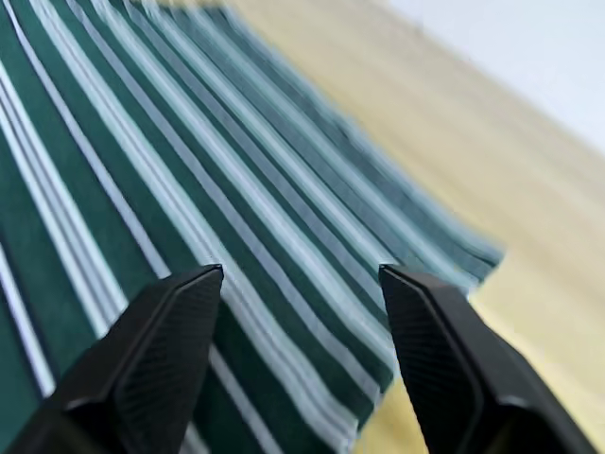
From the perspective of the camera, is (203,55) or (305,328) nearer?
(305,328)

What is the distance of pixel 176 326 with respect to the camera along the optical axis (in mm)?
65

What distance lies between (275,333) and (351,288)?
0.042 metres

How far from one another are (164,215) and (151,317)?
0.265ft

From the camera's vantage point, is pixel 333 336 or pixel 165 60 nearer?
pixel 333 336

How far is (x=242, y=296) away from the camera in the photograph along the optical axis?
0.385 feet

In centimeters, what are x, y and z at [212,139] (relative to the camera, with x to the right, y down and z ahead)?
(-5.4, -6.3, 17.1)

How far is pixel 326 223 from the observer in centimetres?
15.6

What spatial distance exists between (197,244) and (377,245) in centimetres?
9.3

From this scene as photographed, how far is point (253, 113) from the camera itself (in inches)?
7.86

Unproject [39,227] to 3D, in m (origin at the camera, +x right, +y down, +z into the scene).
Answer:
(-0.106, -0.007, 0.115)

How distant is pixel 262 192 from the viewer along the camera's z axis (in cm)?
15.6

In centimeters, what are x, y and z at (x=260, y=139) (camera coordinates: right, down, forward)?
(-2.7, -6.8, 18.5)

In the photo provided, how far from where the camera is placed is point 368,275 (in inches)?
5.56

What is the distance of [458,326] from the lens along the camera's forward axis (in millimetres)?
58

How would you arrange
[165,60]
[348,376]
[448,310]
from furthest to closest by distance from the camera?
[165,60], [348,376], [448,310]

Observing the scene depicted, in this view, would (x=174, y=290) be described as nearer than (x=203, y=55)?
Yes

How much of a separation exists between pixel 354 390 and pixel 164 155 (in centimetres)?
14.5

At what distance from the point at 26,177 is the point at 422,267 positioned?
7.68 inches

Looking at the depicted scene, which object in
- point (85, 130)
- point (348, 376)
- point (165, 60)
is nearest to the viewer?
point (348, 376)

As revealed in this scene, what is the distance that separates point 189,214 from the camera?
0.135 metres

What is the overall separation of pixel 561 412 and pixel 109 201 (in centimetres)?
16.2

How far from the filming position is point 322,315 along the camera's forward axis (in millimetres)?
120
